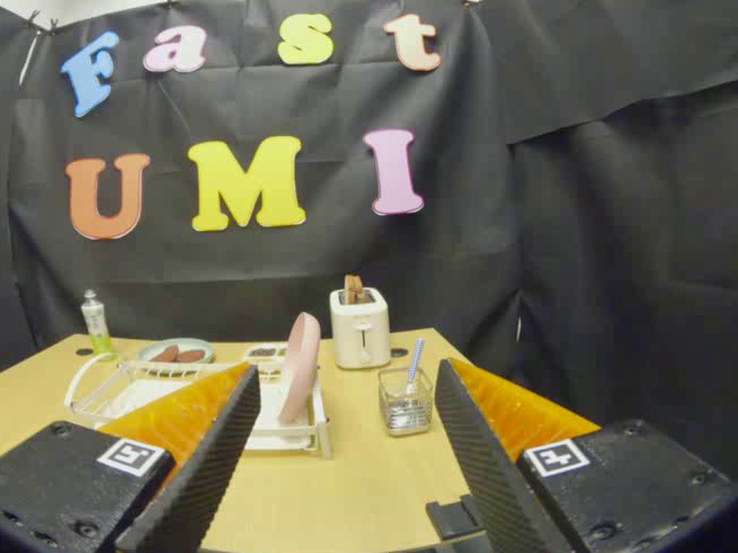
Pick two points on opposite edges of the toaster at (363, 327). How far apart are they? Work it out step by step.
True size ≈ 11.8 cm
Edge pixels: (333, 330), (388, 325)
Apparent size = √((388 − 333)² + (330 − 325)²) = 55 px
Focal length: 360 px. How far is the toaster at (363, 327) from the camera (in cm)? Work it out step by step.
Distance from the camera = focal length × true size ÷ apparent size = 360 × 11.8 ÷ 55 = 77.2 cm
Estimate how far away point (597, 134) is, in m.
0.748
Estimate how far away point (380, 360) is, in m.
0.742
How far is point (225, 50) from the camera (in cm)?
103.3
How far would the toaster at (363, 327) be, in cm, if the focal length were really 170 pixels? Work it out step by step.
Distance from the camera = focal length × true size ÷ apparent size = 170 × 11.8 ÷ 55 = 36.5 cm
